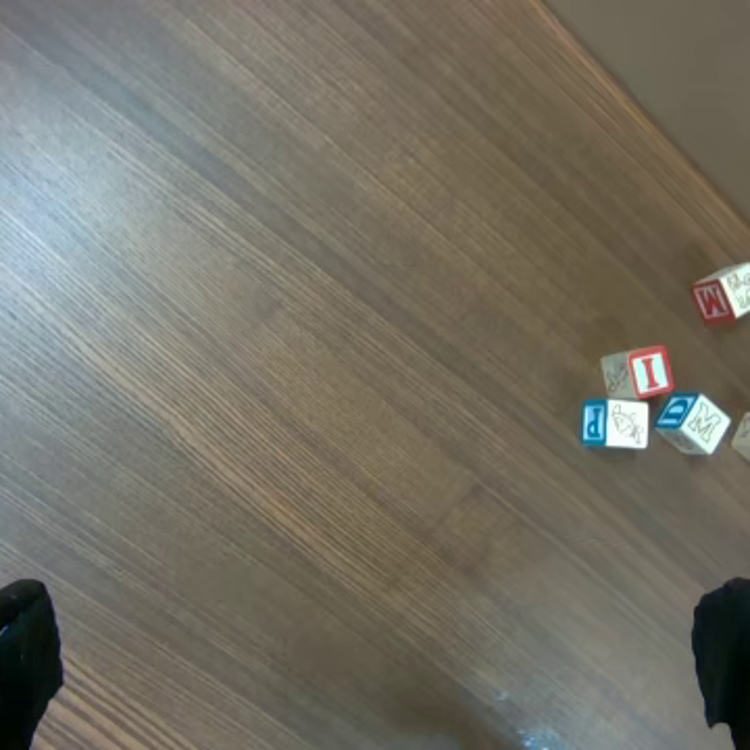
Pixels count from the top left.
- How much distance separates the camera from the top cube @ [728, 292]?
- 0.459 m
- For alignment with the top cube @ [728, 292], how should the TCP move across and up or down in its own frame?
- right 0.230 m, down 0.078 m
